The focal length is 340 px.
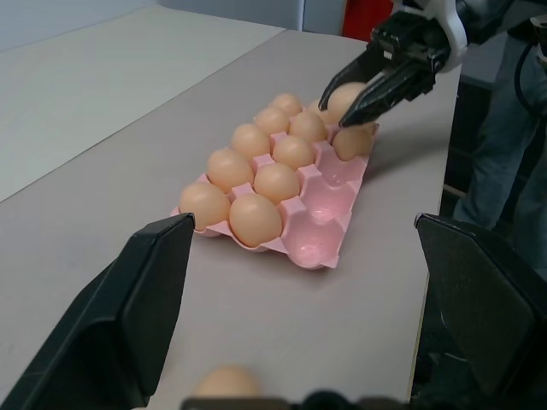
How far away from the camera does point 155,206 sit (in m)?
0.31

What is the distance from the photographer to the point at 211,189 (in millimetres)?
264

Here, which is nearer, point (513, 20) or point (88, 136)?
point (513, 20)

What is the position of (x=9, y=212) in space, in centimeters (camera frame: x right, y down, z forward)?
(-23.4, 0.5, 29.6)

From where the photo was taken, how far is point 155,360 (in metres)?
0.07

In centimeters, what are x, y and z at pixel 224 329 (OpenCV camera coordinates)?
(-3.2, 8.1, 22.2)

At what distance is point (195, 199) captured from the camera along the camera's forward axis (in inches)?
10.06

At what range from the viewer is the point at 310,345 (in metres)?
0.21

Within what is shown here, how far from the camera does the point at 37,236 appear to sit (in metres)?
0.28

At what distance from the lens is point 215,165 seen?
0.29 metres

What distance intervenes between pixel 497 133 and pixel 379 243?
0.85 m

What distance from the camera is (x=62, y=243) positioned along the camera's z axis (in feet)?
0.89

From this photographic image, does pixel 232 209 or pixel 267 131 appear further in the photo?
pixel 267 131

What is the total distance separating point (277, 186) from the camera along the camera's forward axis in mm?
271

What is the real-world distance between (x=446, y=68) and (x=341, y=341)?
23.5 cm

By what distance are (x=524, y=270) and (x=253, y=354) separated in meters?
0.17

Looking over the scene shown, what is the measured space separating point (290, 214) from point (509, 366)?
20.2 centimetres

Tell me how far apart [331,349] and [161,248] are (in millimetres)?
170

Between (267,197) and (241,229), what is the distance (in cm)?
3.9

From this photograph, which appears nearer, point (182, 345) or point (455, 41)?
point (182, 345)

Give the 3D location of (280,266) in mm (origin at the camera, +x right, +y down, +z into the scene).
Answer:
(5, 47, 262)

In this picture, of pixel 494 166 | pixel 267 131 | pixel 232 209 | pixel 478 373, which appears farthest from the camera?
pixel 494 166

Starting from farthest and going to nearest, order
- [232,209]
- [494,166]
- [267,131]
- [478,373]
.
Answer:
[494,166] > [267,131] > [232,209] > [478,373]
